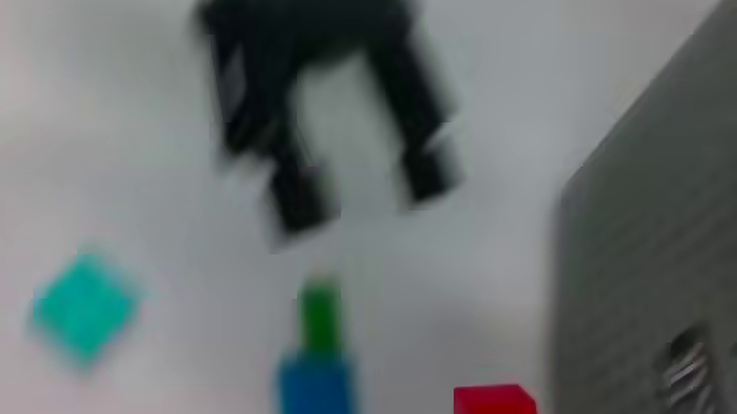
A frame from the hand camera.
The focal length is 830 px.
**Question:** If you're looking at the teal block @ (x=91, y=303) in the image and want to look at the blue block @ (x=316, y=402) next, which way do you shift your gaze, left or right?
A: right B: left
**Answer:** A

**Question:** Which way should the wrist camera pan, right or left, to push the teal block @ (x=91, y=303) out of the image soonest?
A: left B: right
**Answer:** B

